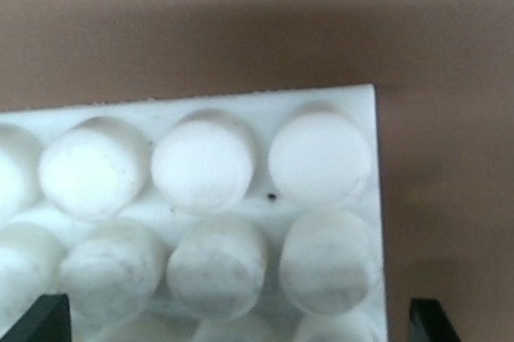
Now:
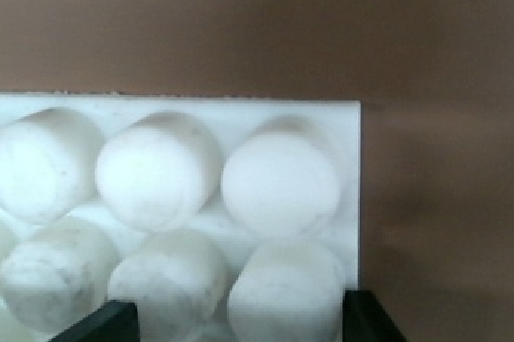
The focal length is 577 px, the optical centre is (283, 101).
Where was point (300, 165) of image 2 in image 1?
moved
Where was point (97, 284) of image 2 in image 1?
moved
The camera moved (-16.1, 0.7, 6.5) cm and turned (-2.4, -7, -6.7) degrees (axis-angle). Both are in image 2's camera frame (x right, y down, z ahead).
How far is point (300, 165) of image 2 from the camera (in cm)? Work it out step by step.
Same point in image 1: it moved, so can't triangulate
Depth ≈ 12.4 cm
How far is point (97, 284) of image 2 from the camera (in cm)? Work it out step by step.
Same point in image 1: it moved, so can't triangulate
Depth ≈ 14.3 cm
